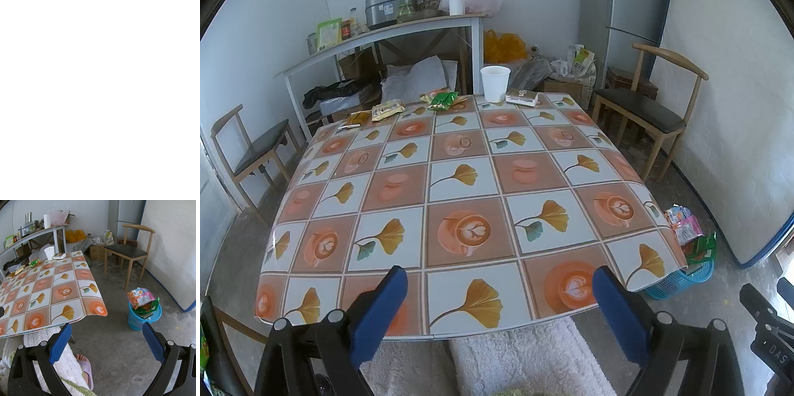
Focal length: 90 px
Query: How far is the blue basket located at (144, 316) from where the picture was taken (centimeters)?
Result: 51.9
Query: the depth at the mattress located at (180, 252) (centimeters)?
Result: 61.1
Query: Which one is deeper in the image, pixel (86, 268) or pixel (133, 262)?
Result: pixel (133, 262)
Query: How far is pixel (120, 362) from me, looking through this camera (centimeters)?
Result: 50.8
